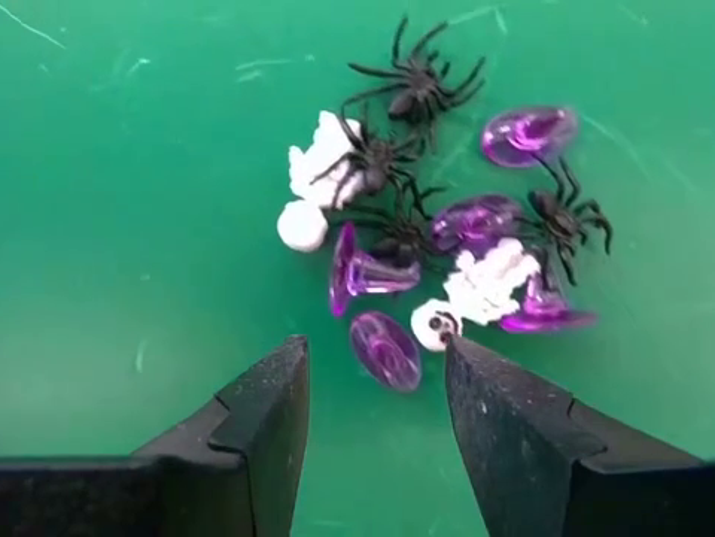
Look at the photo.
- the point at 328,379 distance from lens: 13.5 cm.
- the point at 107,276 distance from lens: 13.6 cm.
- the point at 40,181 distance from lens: 13.5 cm.
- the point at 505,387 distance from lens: 8.0 cm.
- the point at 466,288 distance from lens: 12.5 cm.
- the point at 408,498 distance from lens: 13.7 cm.
